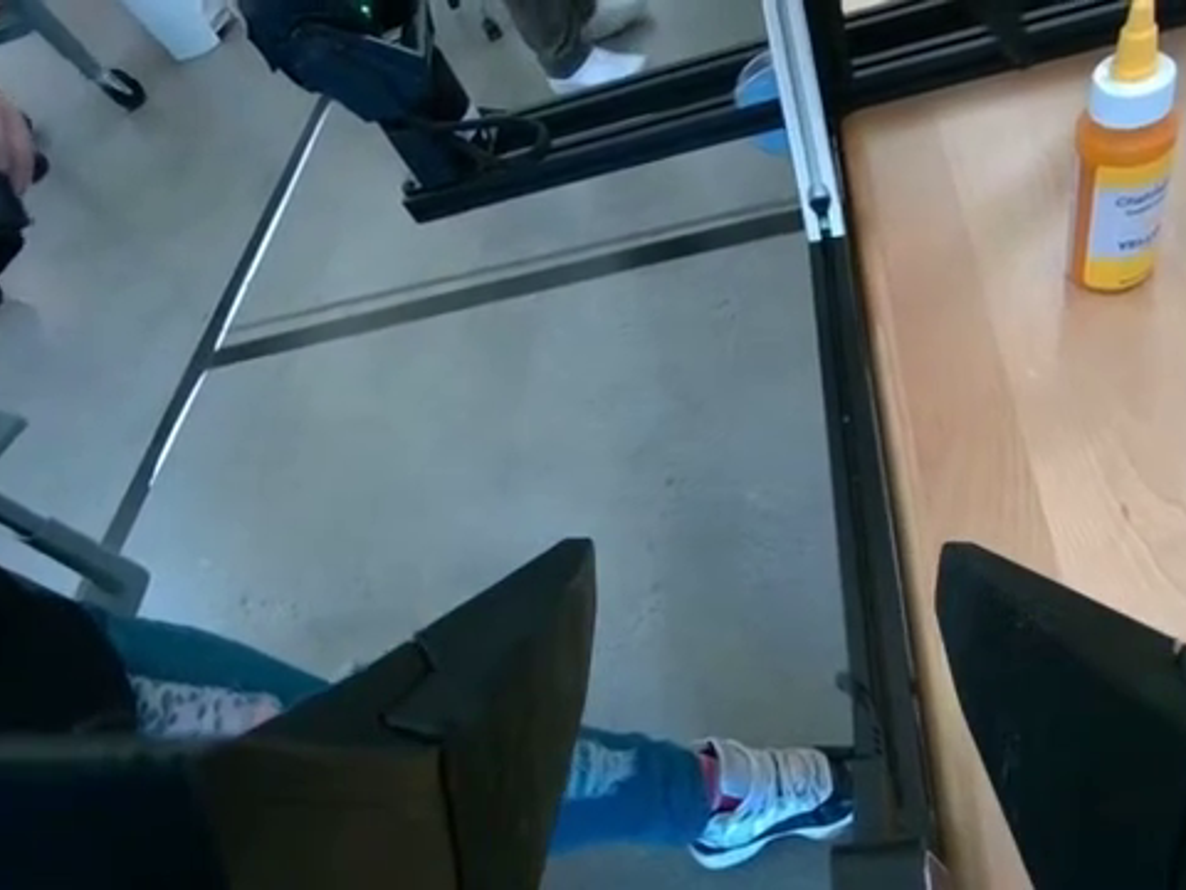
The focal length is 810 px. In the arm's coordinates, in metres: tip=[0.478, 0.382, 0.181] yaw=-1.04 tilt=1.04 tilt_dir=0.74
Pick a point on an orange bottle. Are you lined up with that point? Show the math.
Orange bottle: pixel (1130, 119)
Where the gripper would land if it went straight down: (931, 841)
Error right in the image: about 0.114 m
Error up in the image: about 0.212 m
Image right, in the arm's axes = (cos(yaw), sin(yaw)) = (cos(-1.04), sin(-1.04)) = (0.506, -0.862)
Image up, in the arm's axes = (-sin(yaw), cos(yaw)) = (0.862, 0.506)
Move = error right * image right + error up * image up = 0.114 * (0.506, -0.862) + 0.212 * (0.862, 0.506) = (0.240, 0.009) m
Target = tip + move = (0.478, 0.382) + (0.240, 0.009) = (0.718, 0.391) m
Length of the move = sqrt(0.240^2 + 0.009^2) = 0.240 m
Lined up (within 0.02 m)? 0.240 >= 0.02, so no
